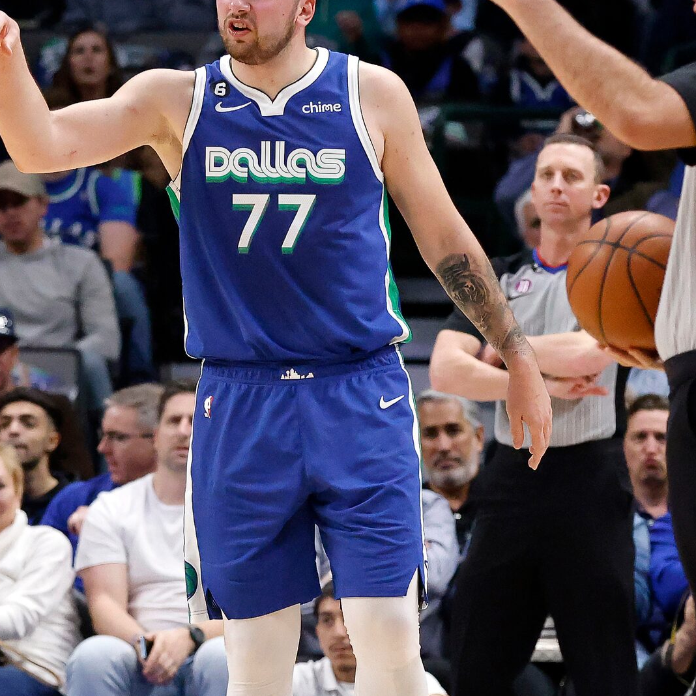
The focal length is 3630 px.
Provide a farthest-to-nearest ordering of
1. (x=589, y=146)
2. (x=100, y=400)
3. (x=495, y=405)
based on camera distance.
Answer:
(x=100, y=400)
(x=495, y=405)
(x=589, y=146)

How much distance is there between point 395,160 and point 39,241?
10.7 m

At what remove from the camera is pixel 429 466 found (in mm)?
14927

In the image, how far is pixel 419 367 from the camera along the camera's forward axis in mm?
19359

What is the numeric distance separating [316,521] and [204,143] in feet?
3.06

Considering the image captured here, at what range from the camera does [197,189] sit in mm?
8472

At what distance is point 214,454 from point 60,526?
682cm

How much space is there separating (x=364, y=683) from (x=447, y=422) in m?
6.23

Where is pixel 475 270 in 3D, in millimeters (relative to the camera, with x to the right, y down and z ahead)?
(306, -187, 8723)

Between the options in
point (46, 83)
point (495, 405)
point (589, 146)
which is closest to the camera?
point (589, 146)

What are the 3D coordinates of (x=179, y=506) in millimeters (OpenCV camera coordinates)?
(-642, 602, 13837)

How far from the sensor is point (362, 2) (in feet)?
76.4

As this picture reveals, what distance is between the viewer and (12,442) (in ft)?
51.6

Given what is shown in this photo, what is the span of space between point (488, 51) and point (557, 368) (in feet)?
37.8

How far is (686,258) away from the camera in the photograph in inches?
275

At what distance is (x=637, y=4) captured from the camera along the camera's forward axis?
23.2 metres

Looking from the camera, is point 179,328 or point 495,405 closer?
point 495,405

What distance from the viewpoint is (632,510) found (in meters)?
11.2

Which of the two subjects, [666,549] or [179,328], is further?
[179,328]

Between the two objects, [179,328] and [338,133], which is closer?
[338,133]

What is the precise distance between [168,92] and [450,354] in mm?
3112

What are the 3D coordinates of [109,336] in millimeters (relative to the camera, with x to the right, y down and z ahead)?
(-1225, -58, 18653)

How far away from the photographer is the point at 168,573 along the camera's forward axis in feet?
44.8
